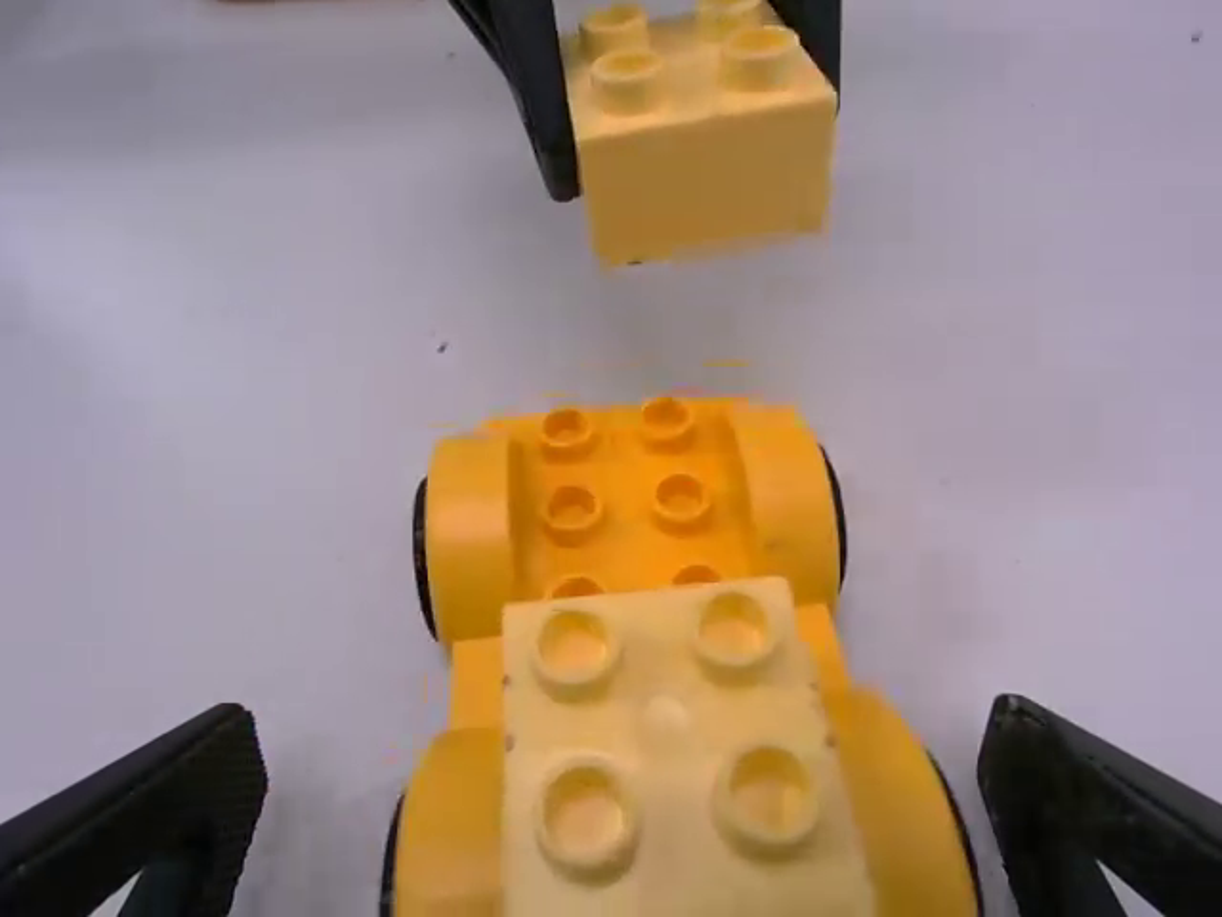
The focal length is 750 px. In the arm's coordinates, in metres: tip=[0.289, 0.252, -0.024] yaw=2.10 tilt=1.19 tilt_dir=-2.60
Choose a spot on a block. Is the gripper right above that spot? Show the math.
Block: pixel (676, 784)
Going straight down, the gripper lands at: (618, 742)
Error right in the image ≈ 0.005 m
Error up in the image ≈ -0.013 m
Image right, in the arm's axes = (cos(yaw), sin(yaw)) = (cos(2.10), sin(2.10)) = (-0.505, 0.863)
Image up, in the arm's axes = (-sin(yaw), cos(yaw)) = (-0.863, -0.505)
Move = error right × image right + error up × image up = 0.005 × (-0.505, 0.863) + (-0.013) × (-0.863, -0.505) = (0.009, 0.011) m
New position = tip + move = (0.289, 0.252) + (0.009, 0.011) = (0.298, 0.263) m
Length of the move = √(0.009² + 0.011²) = 0.014 m
Lined up (within 0.02 m)? 0.014 < 0.02, so yes
